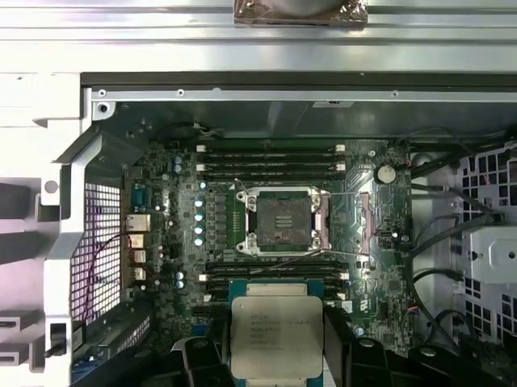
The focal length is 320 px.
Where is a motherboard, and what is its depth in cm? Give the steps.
Location: (221, 211)
Endpoints: (129, 244), (408, 246)
Size in pixels = sqrt((408 - 129)**2 + (246 - 244)**2) = 279 px
Actual size ~ 29.7 cm
Distance = focal length * actual size / size in pixels = 320 * 29.7 / 279 = 34.1 cm
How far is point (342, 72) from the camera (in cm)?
20.5
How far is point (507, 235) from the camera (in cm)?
27.2
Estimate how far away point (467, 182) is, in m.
0.354
